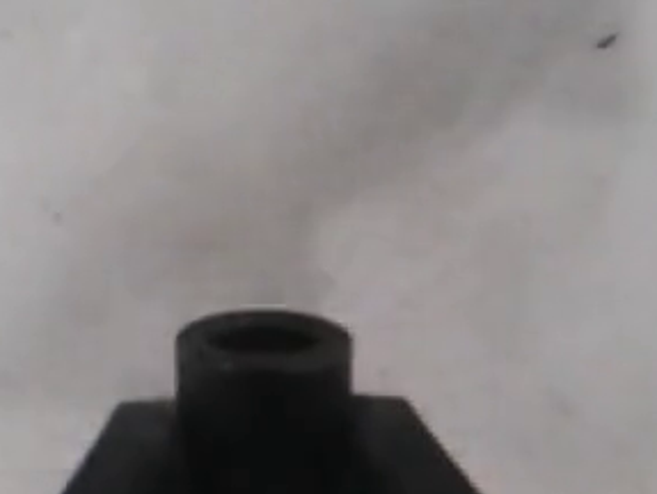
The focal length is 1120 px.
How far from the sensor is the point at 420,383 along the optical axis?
0.16 m

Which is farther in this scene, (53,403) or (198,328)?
(53,403)

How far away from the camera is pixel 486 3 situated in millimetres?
144

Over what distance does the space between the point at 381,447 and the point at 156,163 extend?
5.1 centimetres

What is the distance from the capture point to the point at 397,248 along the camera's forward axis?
0.492ft

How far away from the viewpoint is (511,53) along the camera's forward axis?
0.15 m

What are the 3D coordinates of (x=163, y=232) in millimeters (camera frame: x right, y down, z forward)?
(-21, -2, 140)

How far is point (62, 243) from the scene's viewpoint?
13.7 cm

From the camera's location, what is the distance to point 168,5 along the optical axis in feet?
0.43

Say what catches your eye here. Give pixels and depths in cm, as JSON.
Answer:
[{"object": "black sleeve", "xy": [264, 376], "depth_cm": 10.4}]

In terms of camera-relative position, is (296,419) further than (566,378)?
No

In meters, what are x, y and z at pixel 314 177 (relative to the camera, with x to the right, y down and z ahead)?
(-0.002, -0.009, 0.144)

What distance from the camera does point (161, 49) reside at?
134 mm

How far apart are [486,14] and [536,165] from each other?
2.2 centimetres

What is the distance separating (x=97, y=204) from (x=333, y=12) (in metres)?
0.04

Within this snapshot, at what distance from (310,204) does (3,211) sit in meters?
0.04

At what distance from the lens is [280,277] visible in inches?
5.77
